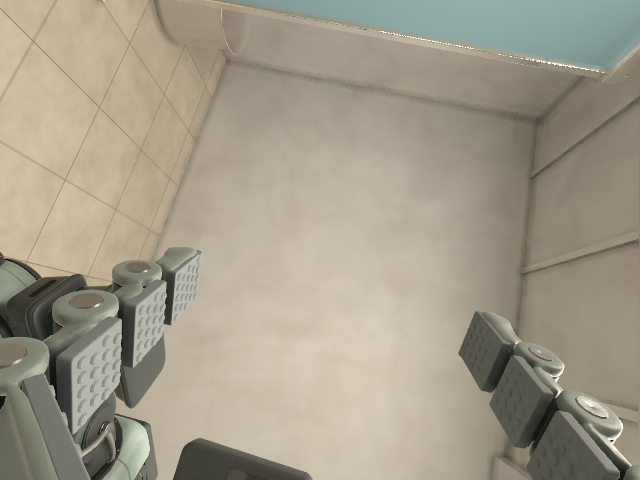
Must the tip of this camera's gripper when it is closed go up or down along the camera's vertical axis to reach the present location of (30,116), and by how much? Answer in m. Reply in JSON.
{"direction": "up", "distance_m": 0.519}

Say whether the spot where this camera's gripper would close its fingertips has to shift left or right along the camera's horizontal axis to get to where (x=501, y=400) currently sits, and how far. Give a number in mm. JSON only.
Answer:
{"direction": "right", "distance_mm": 55}

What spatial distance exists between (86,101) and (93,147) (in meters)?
0.218

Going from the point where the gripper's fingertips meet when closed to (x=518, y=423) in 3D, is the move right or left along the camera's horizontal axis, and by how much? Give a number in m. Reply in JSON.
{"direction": "right", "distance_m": 0.055}

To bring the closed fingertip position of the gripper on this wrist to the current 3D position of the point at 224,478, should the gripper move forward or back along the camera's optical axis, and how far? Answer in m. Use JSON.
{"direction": "forward", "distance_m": 0.307}

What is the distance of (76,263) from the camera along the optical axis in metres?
1.781

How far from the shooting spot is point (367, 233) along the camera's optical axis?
249.8 cm

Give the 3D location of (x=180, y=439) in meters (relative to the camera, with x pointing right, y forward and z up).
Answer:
(-0.880, 2.161, -1.258)

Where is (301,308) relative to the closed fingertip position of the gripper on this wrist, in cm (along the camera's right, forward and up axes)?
(-13.4, 221.6, -44.5)

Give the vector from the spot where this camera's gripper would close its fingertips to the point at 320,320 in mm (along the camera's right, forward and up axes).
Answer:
(-3, 2194, -523)

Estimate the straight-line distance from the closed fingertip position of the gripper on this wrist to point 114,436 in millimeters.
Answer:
476

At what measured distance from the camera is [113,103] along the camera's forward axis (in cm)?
178.0

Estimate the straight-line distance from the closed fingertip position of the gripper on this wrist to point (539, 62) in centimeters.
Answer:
173.9

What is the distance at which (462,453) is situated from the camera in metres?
2.121

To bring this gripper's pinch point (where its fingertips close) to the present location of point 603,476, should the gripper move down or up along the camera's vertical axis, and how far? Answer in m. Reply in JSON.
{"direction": "down", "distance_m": 0.026}

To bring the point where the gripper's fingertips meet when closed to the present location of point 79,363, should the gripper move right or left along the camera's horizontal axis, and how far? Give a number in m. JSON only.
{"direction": "left", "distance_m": 0.060}

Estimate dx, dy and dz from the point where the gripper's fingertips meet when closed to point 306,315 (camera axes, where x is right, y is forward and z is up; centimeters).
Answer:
(-9.9, 220.4, -49.1)

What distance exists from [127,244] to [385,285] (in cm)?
171.4

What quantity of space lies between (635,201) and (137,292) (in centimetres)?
213.9

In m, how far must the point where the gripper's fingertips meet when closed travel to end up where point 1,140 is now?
1.693
